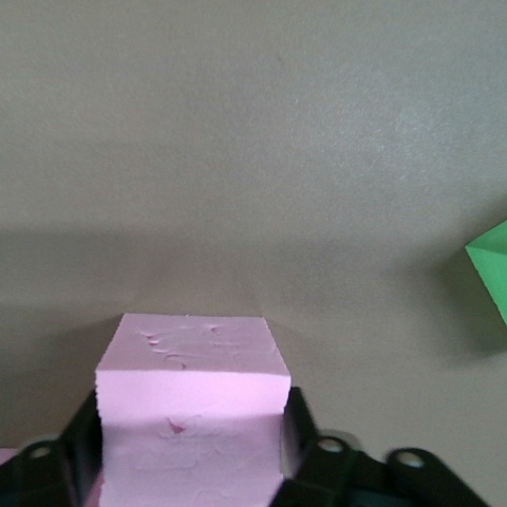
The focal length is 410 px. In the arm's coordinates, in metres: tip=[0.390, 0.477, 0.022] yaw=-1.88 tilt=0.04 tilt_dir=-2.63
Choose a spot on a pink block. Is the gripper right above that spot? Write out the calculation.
Pink block: at (191, 364)
Where the gripper would land: (196, 403)
Gap right in the picture ≈ 0.000 m
Gap up in the picture ≈ 0.029 m
Picture right, in the arm's axes = (cos(yaw), sin(yaw)) = (cos(-1.88), sin(-1.88)) = (-0.304, -0.953)
Picture up, in the arm's axes = (-sin(yaw), cos(yaw)) = (0.953, -0.304)
Move = gap right × picture right + gap up × picture up = 0.000 × (-0.304, -0.953) + 0.029 × (0.953, -0.304) = (0.028, -0.009) m
Goal = tip + move = (0.390, 0.477) + (0.028, -0.009) = (0.418, 0.468) m
Distance to move = √(0.028² + (-0.009)²) = 0.029 m
Lined up (within 0.02 m)? 0.029 ≥ 0.02, so no
